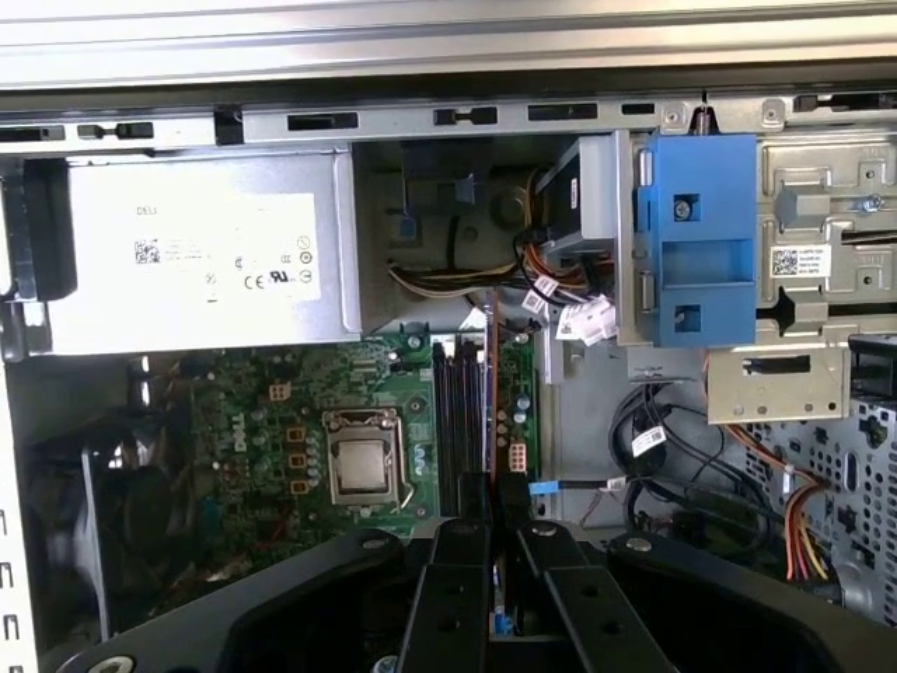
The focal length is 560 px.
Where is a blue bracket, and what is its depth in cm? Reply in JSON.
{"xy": [695, 223], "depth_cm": 21.4}
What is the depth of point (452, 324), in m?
0.38
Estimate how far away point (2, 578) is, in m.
0.22
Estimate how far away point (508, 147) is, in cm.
23.5
